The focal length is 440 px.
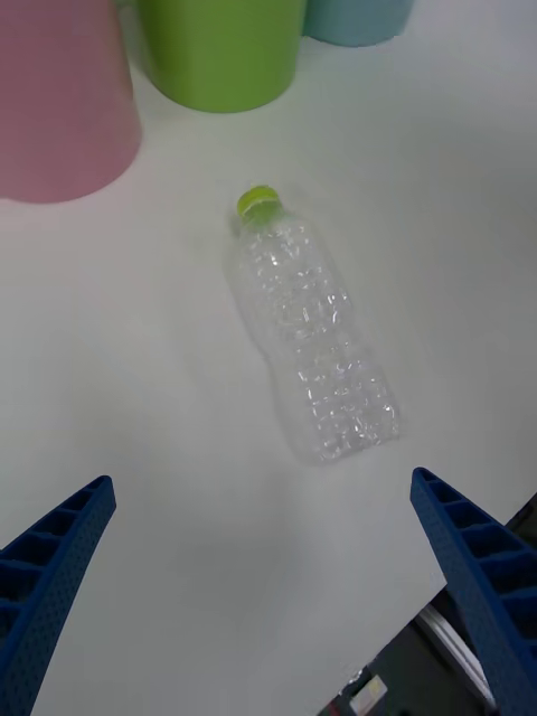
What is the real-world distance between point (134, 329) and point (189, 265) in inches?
2.52

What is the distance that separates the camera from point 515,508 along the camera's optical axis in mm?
273

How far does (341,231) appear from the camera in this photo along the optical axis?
1.135 ft

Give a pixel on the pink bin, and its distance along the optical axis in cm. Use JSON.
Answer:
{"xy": [55, 101], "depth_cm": 27.4}

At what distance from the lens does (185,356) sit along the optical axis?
0.30 m

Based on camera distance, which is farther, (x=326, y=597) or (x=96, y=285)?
(x=96, y=285)

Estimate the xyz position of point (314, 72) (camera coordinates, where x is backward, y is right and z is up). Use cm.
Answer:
(-41.8, 4.6, 27.6)

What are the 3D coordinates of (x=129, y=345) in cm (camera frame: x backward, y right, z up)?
(-30.2, -9.5, 1.0)

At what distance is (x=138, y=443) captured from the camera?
0.905 feet

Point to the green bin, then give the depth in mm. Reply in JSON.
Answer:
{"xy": [222, 46], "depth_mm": 335}

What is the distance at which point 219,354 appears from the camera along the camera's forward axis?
0.989 feet

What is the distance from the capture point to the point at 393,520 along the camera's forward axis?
0.876 ft

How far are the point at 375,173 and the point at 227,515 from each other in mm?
297

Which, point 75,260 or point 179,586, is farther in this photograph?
point 75,260

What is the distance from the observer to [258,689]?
0.23m

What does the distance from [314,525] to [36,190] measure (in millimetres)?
313

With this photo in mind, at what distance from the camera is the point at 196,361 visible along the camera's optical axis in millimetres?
299

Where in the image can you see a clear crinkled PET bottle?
(314, 338)

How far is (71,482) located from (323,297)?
0.677ft

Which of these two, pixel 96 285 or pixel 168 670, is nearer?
pixel 168 670

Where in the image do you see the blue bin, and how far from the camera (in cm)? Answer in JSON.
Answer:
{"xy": [355, 20], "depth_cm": 40.6}
